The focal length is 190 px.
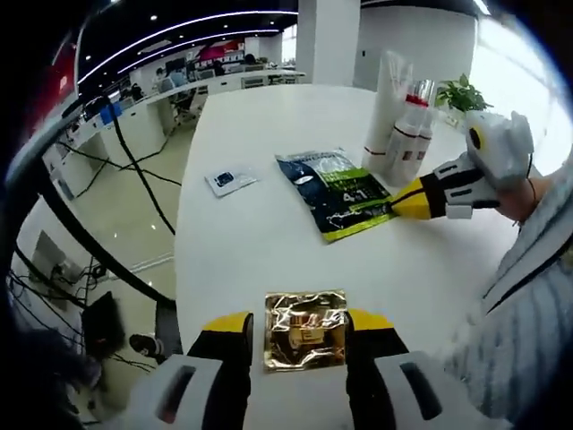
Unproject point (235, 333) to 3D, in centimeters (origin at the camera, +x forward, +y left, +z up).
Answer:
(7.8, 2.9, -5.2)

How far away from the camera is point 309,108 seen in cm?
46.1

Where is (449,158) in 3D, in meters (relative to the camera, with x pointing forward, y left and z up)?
(0.349, -0.407, 0.180)

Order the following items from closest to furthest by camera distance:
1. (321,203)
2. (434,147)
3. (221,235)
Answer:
1. (221,235)
2. (321,203)
3. (434,147)

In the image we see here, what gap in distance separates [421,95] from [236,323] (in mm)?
319

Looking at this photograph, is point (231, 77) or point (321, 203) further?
point (231, 77)

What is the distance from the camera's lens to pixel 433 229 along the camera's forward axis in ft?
0.602

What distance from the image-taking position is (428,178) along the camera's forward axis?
0.571 feet

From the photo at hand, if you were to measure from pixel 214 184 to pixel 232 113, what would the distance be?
34.3cm

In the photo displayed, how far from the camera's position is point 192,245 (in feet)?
0.551

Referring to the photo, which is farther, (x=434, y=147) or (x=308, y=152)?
(x=434, y=147)

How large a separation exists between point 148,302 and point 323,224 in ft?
3.666

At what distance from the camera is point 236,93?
0.667m

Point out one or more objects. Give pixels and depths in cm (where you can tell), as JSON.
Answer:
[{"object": "gold foil sachet", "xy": [303, 330], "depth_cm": 11.6}, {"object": "tube", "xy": [387, 107], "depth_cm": 17.8}, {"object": "white table", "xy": [243, 252], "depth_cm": 16.4}, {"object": "green plant", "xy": [461, 92]}]

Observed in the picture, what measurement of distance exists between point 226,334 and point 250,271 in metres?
0.075

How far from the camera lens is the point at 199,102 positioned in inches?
93.04

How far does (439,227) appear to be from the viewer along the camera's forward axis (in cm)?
18.7

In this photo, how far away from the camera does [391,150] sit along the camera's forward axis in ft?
0.696
